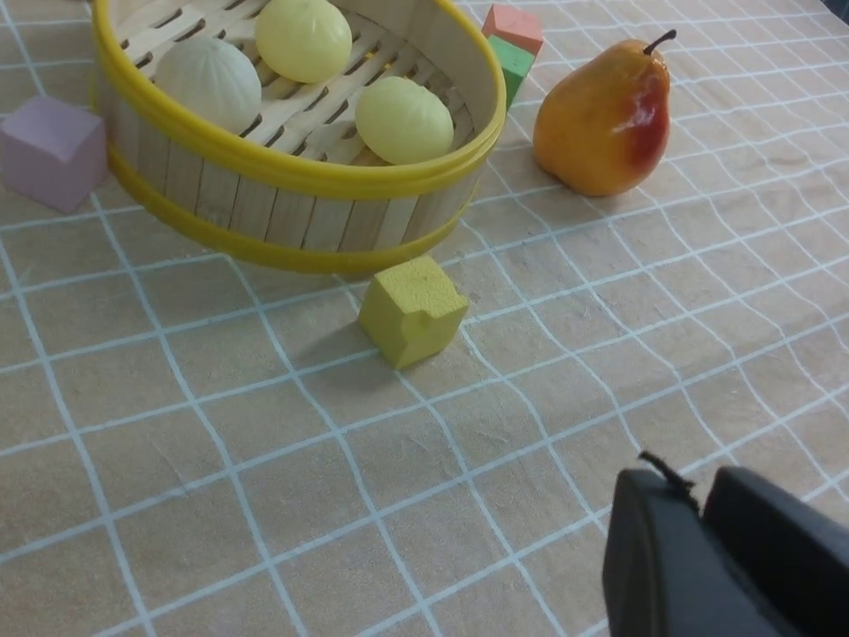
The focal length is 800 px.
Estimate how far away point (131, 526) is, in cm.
29.4
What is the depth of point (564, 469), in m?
0.366
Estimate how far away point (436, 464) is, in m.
0.348
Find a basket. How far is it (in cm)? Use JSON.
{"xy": [280, 193], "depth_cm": 36.4}
